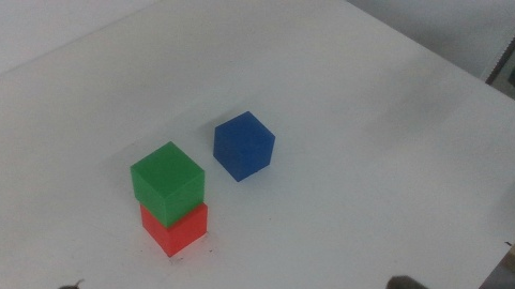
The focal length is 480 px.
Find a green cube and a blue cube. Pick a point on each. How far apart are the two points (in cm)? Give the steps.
Green cube: pixel (168, 177), depth ≈ 44.2 cm
Blue cube: pixel (244, 139), depth ≈ 53.6 cm
Difference in the image plane ≈ 8.6 cm
Depth difference = 53.6 - 44.2 = 9.4 cm
Total distance = √(difference in the image plane² + depth difference²) = √(8.6² + 9.4²) = 12.7 cm
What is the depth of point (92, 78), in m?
0.653
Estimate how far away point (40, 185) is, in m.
0.553
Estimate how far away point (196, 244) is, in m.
0.515
